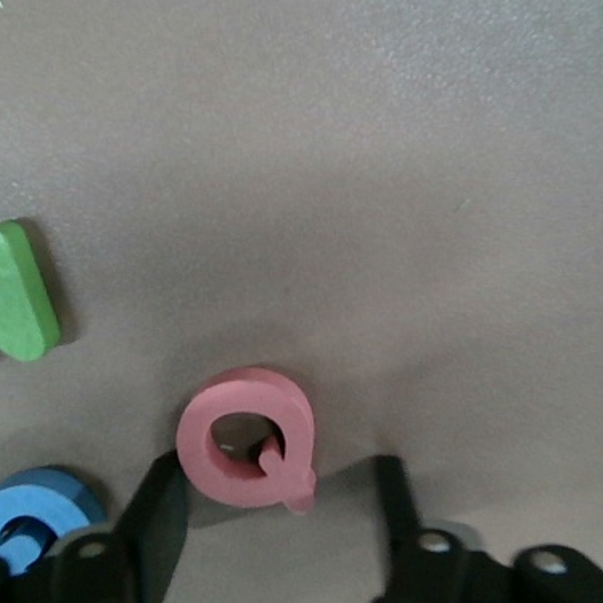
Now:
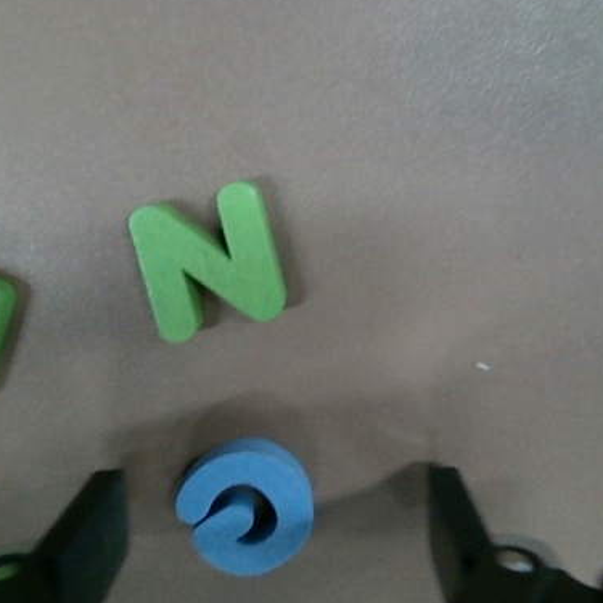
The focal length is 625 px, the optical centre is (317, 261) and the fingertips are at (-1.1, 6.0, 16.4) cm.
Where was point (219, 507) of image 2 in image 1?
[8, 536]
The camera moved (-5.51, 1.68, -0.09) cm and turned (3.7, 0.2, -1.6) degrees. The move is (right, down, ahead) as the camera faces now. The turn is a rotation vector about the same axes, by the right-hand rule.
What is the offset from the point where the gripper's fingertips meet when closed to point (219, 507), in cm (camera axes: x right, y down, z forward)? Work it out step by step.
Same point in image 1: (8, 536)
Lens distortion: small
Corrected for the turn = (8, 536) rotated by (-3.7, -0.2, 1.6) degrees = (-13, 577)
Disparity in x = -13 − 219 = -232 px
Pixels from centre = -13 − 317 = -330 px
Depth = (focal length × move right − pixels from centre × move ahead) ÷ disparity = (625 × (-5.51) − (-330) × (-0.09)) ÷ (-232) = (-3443.75 − 29.7) ÷ (-232) = -3473.45 ÷ (-232) = 15.0 cm
Right of the camera = (x − centre x) × depth ÷ focal length = (219 − 317) × 15.0 ÷ 625 = -2.4 cm
Down from the camera = (y − centre y) × depth ÷ focal length = (507 − 261) × 15.0 ÷ 625 = 5.9 cm
Offset = (right, down, depth) − fingertips = (-2.4, 5.9, 15.0) − (-1.1, 6.0, 16.4) = (-1.3, -0.1, -1.4) cm
Would the fingertips close on that exact spot? yes
